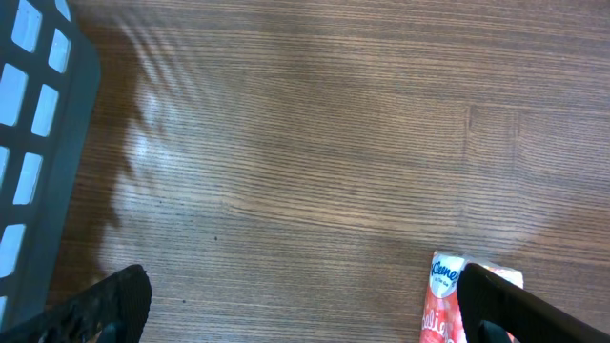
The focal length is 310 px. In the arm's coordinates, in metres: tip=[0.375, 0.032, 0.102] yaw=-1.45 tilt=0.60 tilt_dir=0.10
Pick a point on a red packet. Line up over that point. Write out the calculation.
Red packet: pixel (441, 320)
Where the gripper would land: (302, 247)
Error right in the image: about 0.079 m
Error up in the image: about -0.038 m
Image right, in the arm's axes = (cos(yaw), sin(yaw)) = (cos(-1.45), sin(-1.45)) = (0.121, -0.993)
Image up, in the arm's axes = (-sin(yaw), cos(yaw)) = (0.993, 0.121)
Move = error right * image right + error up * image up = 0.079 * (0.121, -0.993) + (-0.038) * (0.993, 0.121) = (-0.028, -0.083) m
New position = tip + move = (0.375, 0.032) + (-0.028, -0.083) = (0.347, -0.051) m
Distance to move = sqrt((-0.028)^2 + (-0.083)^2) = 0.088 m
Already lined up (within 0.02 m)? 0.088 >= 0.02, so no
